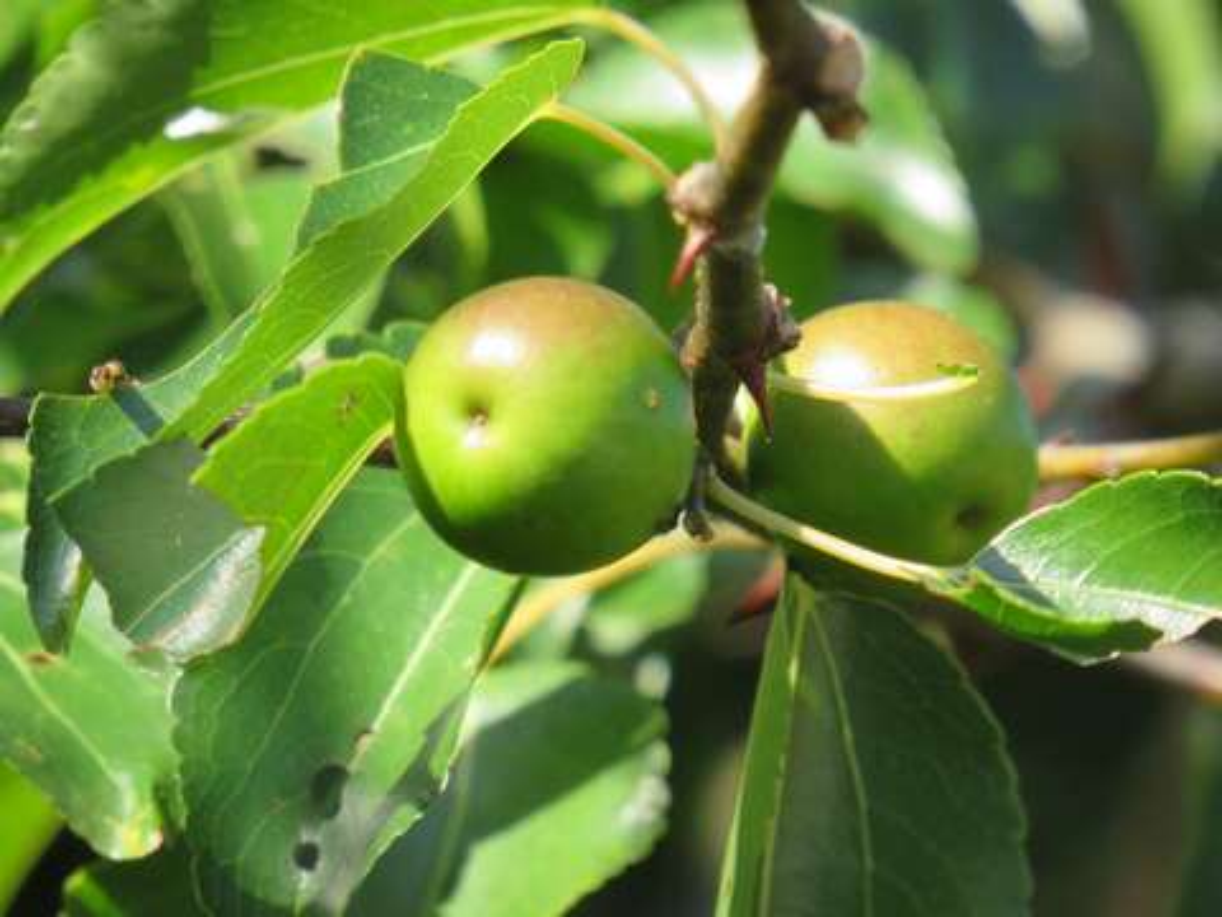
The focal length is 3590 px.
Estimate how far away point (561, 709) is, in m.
0.319
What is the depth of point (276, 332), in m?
0.244
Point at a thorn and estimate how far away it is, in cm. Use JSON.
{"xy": [757, 388], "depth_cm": 24.7}
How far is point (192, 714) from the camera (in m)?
0.270
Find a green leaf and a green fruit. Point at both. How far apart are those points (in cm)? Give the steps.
Green leaf: at (271, 340), depth ~ 24.4 cm
Green fruit: at (546, 426), depth ~ 24.3 cm
Difference across the image ~ 2.0 cm
Depth difference = 24.4 - 24.3 = 0.1 cm
Total distance = sqrt(difference across the image**2 + depth difference**2) = sqrt(2.0**2 + 0.1**2) = 2.0 cm
